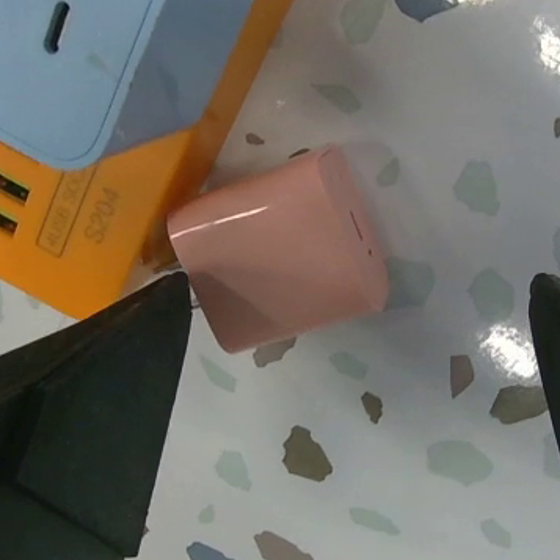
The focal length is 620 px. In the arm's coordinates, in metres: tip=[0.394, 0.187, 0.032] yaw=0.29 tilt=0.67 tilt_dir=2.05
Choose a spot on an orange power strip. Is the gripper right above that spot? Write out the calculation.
Orange power strip: at (71, 237)
Spot straight below the gripper: (357, 289)
Offset right in the image ≈ -0.069 m
Offset up in the image ≈ 0.012 m
Image right, in the arm's axes = (cos(yaw), sin(yaw)) = (cos(0.29), sin(0.29)) = (0.958, 0.286)
Image up, in the arm's axes = (-sin(yaw), cos(yaw)) = (-0.286, 0.958)
Move = offset right × image right + offset up × image up = -0.069 × (0.958, 0.286) + 0.012 × (-0.286, 0.958) = (-0.070, -0.008) m
New position = tip + move = (0.394, 0.187) + (-0.070, -0.008) = (0.324, 0.179) m
Distance to move = √((-0.070)² + (-0.008)²) = 0.070 m
Lined up (within 0.02 m)? 0.070 ≥ 0.02, so no
